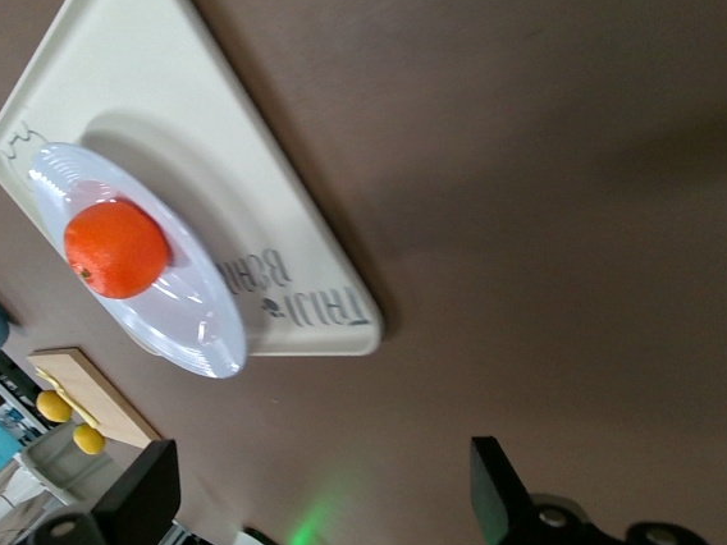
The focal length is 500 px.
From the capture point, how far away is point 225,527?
1.067 metres

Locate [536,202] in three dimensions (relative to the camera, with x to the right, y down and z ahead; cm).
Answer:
(7.4, -3.0, 21.1)

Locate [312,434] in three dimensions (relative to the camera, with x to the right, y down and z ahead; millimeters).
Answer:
(-50, 160, 491)

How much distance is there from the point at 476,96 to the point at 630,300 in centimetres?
11.1

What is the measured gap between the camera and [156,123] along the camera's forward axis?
0.312 metres

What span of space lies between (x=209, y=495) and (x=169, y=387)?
1.347 ft

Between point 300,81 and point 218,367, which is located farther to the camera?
point 218,367

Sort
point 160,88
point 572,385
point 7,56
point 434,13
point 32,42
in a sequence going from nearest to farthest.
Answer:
1. point 434,13
2. point 572,385
3. point 160,88
4. point 32,42
5. point 7,56

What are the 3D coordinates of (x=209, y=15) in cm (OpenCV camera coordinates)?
(-7.7, -12.8, 24.2)

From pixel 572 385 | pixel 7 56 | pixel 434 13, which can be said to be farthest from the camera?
pixel 7 56

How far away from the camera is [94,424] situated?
1.038 metres

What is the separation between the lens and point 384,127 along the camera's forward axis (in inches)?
8.99

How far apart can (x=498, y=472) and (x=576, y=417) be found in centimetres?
17.9

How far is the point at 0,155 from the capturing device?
0.466 meters

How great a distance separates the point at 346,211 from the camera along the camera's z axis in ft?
0.905

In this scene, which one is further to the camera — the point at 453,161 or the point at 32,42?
the point at 32,42

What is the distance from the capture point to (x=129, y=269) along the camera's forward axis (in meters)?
0.361

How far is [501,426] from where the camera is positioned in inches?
12.69

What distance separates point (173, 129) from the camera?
308 millimetres

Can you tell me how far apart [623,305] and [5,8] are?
1.385ft

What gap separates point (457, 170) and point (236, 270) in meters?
0.209

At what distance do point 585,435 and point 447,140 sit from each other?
0.190 meters

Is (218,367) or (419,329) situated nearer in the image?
(419,329)
